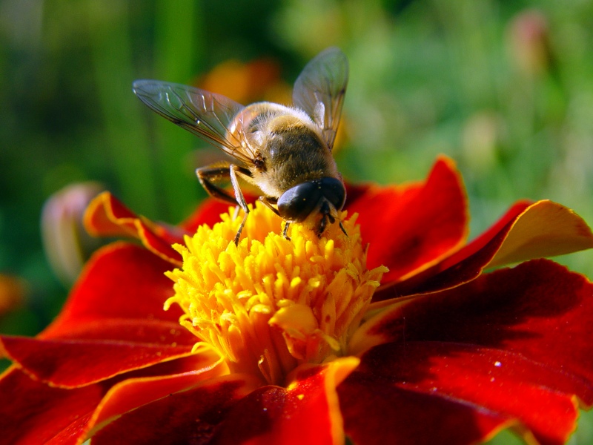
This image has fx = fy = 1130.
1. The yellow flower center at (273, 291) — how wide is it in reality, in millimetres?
Approximately 14 millimetres.
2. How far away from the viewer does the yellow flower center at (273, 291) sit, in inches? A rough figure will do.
Approximately 3 inches.
